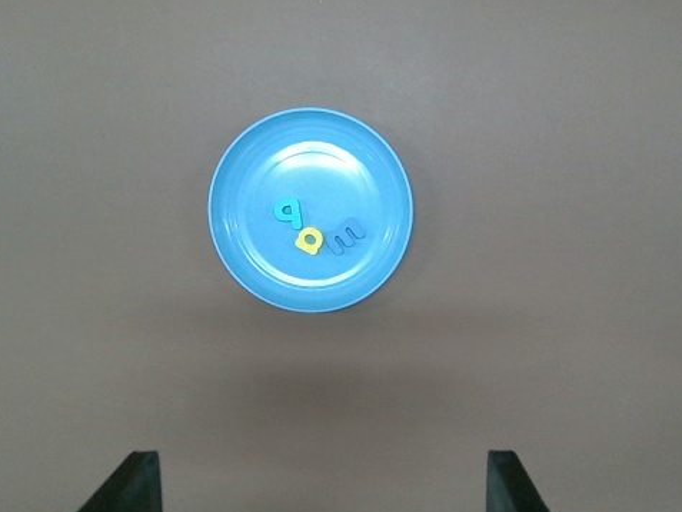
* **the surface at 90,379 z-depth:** 59 centimeters.
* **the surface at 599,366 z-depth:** 57 centimeters.
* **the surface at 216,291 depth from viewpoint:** 57 centimeters.
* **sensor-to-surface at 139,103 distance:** 55 centimeters.
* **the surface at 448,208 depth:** 56 centimeters.
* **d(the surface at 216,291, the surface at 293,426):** 17 centimeters.
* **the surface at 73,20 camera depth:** 54 centimeters.
